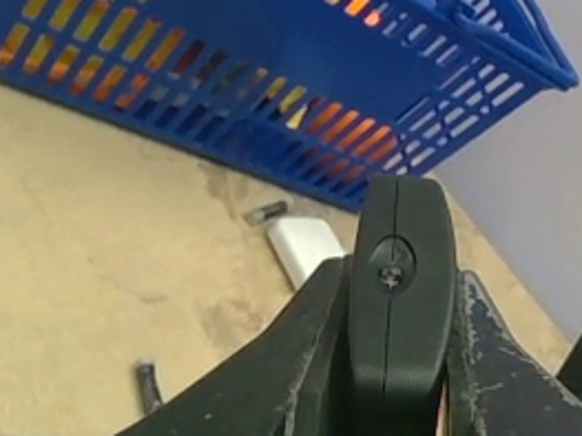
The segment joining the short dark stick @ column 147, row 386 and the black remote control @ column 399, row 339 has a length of 38.2 cm.
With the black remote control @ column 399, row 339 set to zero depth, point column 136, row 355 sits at 38.3 cm.
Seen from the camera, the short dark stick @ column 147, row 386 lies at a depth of 46.8 cm.
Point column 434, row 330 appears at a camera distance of 10.2 cm.
